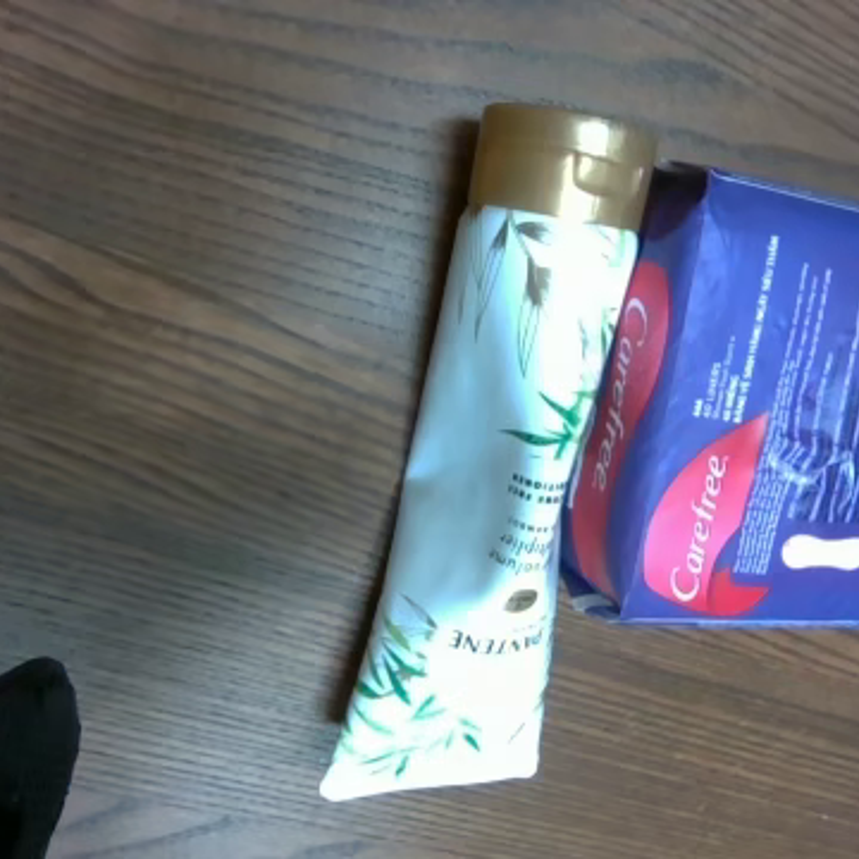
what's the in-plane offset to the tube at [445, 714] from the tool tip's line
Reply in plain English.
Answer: Jog 0.7 centimeters left and 10.5 centimeters down.
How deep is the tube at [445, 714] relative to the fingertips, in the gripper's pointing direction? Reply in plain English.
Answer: Roughly 9.9 centimeters ahead of the tips.
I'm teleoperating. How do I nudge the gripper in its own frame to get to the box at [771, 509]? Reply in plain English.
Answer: Go 8.2 centimeters right, 3.9 centimeters down and 10.9 centimeters forward.
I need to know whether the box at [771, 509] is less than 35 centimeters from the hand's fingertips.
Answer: Yes
